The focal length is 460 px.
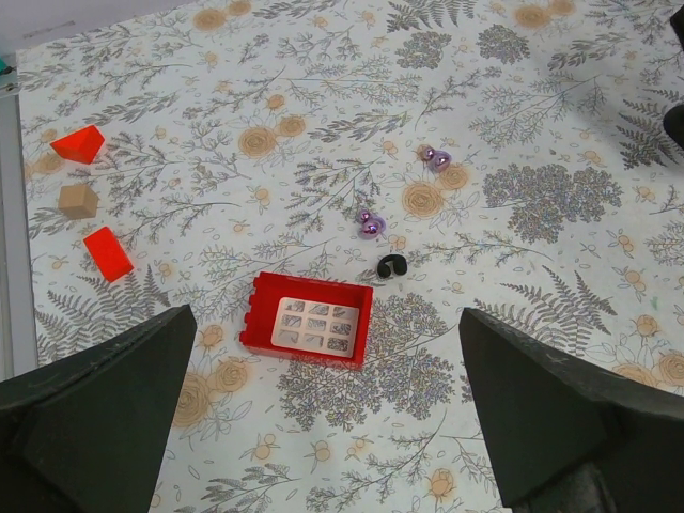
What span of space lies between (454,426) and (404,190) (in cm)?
22.0

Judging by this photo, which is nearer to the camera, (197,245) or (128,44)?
(197,245)

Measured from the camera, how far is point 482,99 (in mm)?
497

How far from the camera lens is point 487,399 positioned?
12.2 centimetres

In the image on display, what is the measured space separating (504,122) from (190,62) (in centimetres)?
36.1

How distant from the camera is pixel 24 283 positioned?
0.43m

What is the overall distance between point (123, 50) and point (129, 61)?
2.2cm

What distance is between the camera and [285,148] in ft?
1.57

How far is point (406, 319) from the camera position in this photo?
0.40 meters

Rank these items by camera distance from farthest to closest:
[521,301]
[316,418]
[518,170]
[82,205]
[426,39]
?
[426,39] → [518,170] → [82,205] → [521,301] → [316,418]

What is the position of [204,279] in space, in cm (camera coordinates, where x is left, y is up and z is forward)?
(12.7, -2.1, 42.0)

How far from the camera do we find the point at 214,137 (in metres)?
0.49

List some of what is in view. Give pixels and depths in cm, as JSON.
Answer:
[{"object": "red tray", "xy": [251, 321], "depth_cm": 37.5}, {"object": "earbuds", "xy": [370, 222], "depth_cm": 42.4}]

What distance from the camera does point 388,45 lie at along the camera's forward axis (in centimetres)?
53.5

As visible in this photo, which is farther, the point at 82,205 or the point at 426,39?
the point at 426,39

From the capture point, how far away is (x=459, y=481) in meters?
0.35

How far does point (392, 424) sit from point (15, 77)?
23.21 inches

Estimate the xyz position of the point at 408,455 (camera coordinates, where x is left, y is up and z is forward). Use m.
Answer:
(-0.052, -0.155, 0.355)
